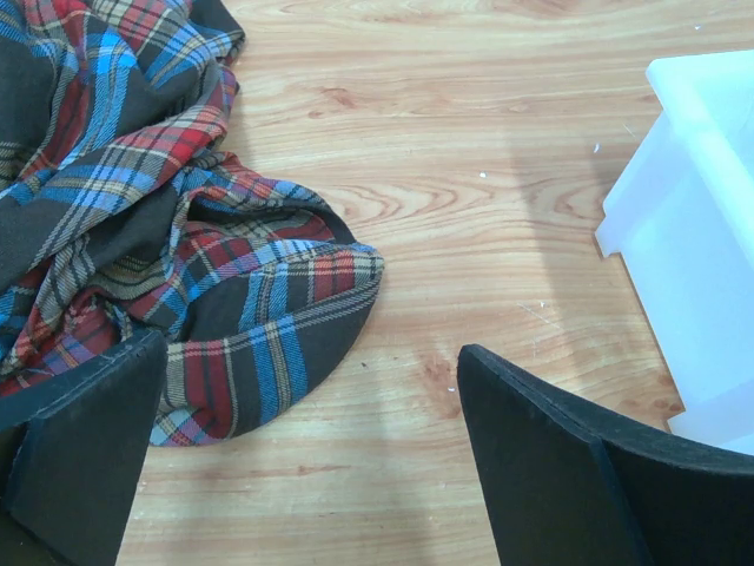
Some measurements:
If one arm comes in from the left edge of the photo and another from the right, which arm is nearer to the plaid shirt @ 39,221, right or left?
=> left
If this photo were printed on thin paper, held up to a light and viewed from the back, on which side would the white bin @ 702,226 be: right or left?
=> left
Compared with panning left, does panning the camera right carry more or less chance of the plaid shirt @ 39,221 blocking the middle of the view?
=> less
